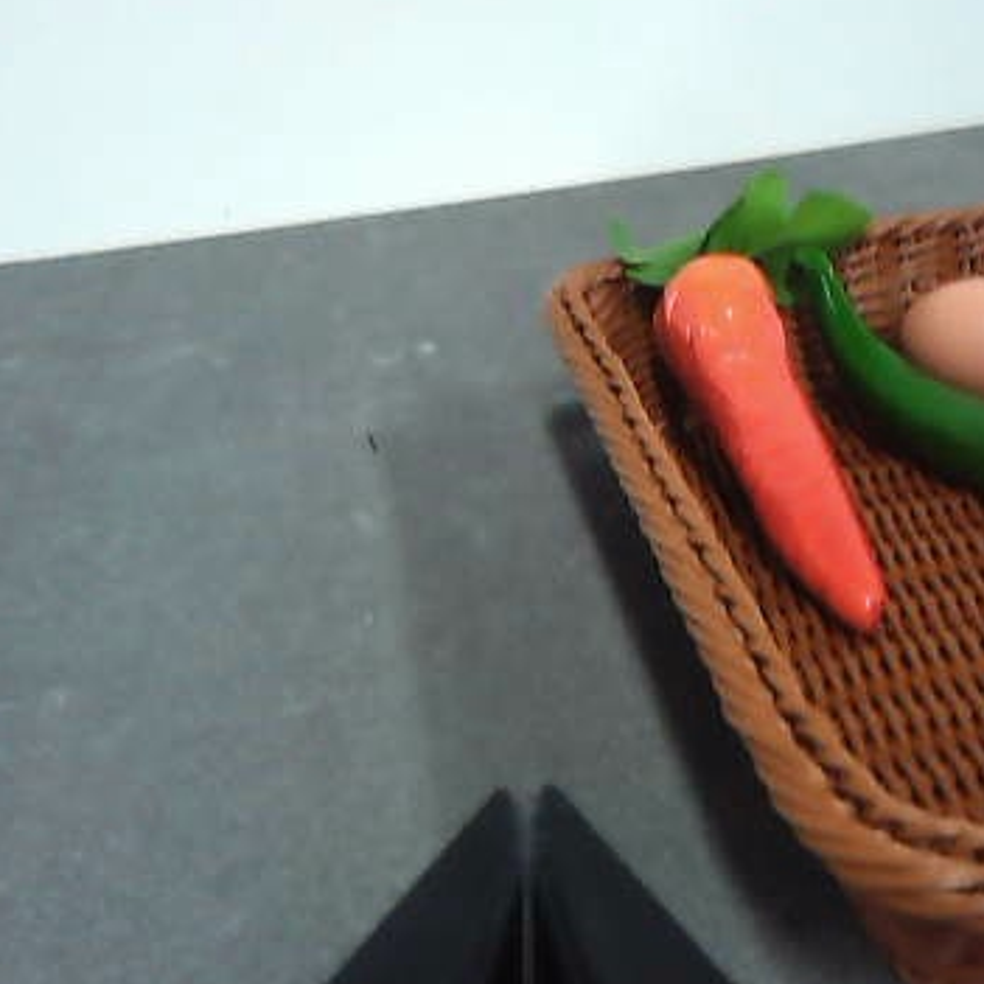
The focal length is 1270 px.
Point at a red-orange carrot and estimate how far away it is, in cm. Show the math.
Location: (721, 335)
Edges: (732, 463), (824, 427)
Apparent size = √((824 − 732)² + (463 − 427)²) = 99 px
Actual size ≈ 2.8 cm
Distance from the camera = focal length × actual size ÷ apparent size = 1270 × 2.8 ÷ 99 = 35.9 cm
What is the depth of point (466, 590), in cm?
39.6
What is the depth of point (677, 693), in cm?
34.2
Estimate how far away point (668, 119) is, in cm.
75.1
